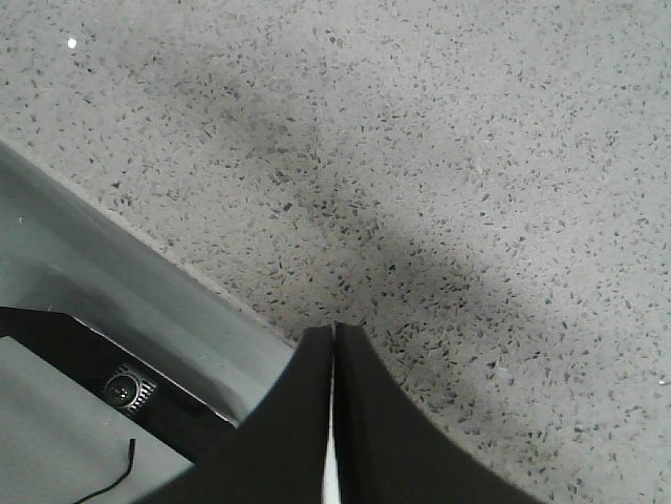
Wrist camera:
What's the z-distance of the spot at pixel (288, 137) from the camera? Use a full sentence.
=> The spot at pixel (288, 137) appears at a camera distance of 21.3cm.
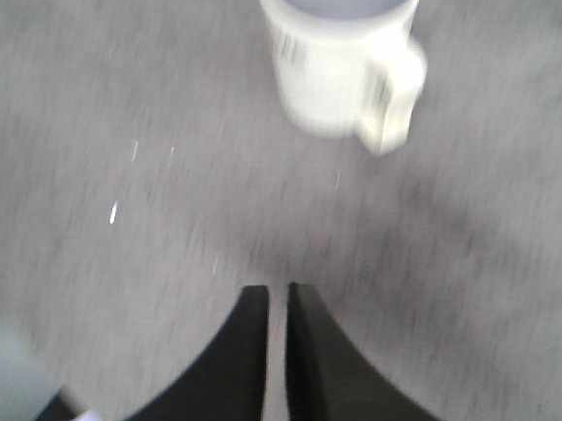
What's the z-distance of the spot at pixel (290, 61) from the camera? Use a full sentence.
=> The spot at pixel (290, 61) appears at a camera distance of 27.3cm.
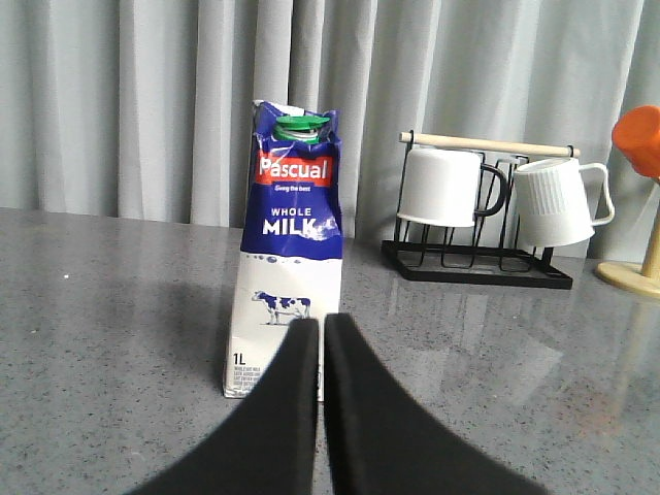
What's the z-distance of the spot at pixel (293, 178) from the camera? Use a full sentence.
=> The spot at pixel (293, 178) appears at a camera distance of 31.8cm.
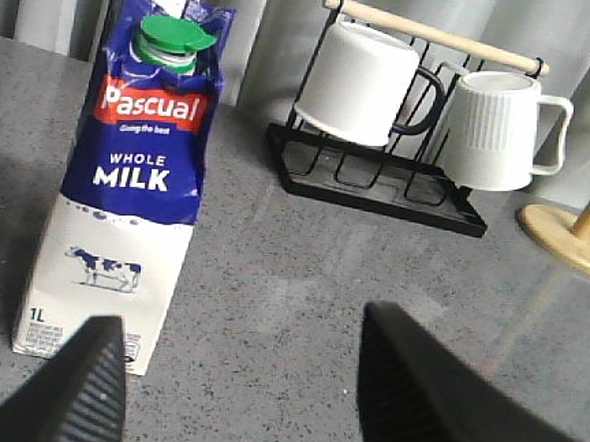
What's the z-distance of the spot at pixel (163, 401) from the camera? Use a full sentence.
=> The spot at pixel (163, 401) appears at a camera distance of 37.4cm.
